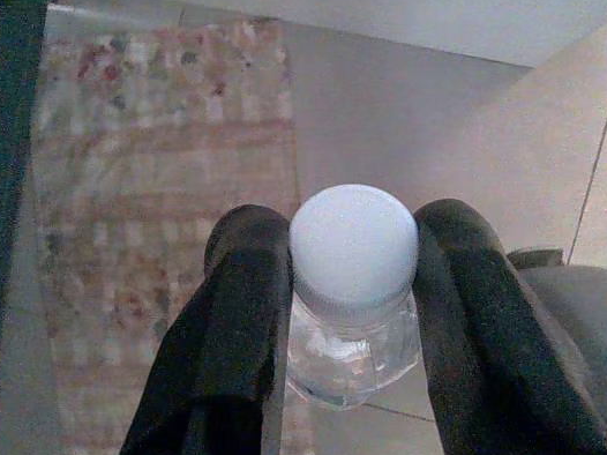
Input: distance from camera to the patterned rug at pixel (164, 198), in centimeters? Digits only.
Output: 67.2
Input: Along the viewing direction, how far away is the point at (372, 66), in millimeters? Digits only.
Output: 602
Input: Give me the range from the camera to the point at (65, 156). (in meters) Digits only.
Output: 0.683
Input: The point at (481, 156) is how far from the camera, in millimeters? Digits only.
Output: 599
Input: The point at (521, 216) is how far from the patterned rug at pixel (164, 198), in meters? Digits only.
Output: 0.488
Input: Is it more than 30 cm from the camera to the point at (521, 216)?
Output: yes
